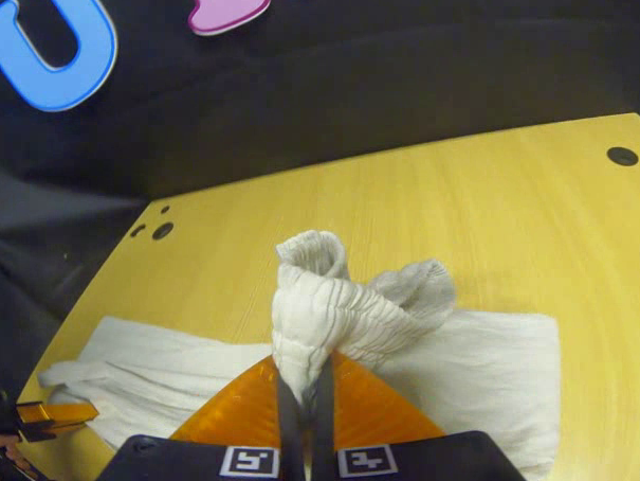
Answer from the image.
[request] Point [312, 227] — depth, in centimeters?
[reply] Roughly 53.3 cm.
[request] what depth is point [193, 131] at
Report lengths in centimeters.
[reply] Roughly 56.4 cm.
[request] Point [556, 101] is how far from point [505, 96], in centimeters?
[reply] Roughly 11.3 cm.
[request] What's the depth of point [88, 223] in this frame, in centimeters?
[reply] Roughly 80.7 cm.
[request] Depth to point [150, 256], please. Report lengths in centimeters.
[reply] Roughly 66.0 cm.
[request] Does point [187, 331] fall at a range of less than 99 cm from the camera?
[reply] Yes.
